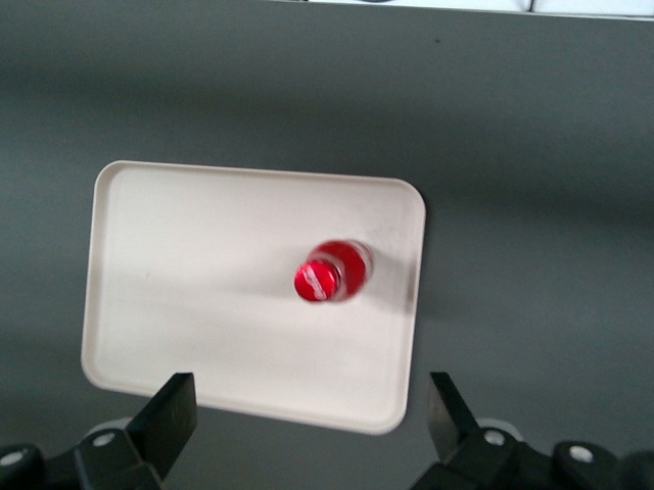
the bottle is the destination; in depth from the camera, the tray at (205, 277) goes closer
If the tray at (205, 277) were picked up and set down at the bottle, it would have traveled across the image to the right.
